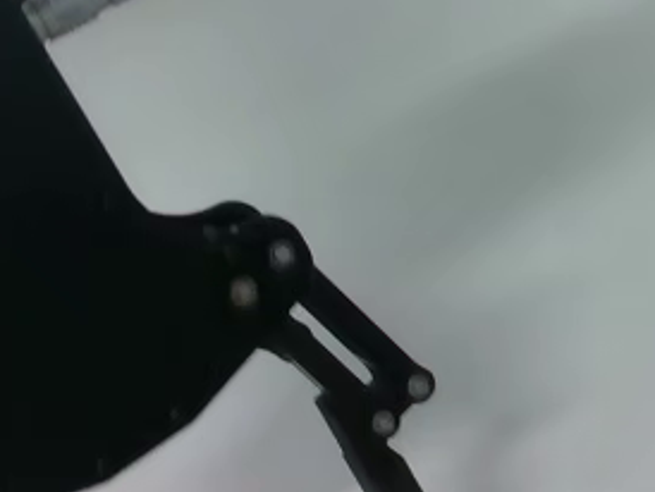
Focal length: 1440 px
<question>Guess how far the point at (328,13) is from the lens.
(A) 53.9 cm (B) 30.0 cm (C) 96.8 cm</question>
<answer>(A) 53.9 cm</answer>
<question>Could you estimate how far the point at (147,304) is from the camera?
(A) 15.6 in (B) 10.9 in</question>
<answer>(B) 10.9 in</answer>
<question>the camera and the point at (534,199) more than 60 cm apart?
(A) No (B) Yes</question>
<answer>(A) No</answer>
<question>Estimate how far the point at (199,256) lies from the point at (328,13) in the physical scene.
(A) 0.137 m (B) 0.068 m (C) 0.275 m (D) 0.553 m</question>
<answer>(C) 0.275 m</answer>
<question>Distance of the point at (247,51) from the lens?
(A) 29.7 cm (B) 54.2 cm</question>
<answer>(B) 54.2 cm</answer>
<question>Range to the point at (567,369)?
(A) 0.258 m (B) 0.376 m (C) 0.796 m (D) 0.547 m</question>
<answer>(B) 0.376 m</answer>
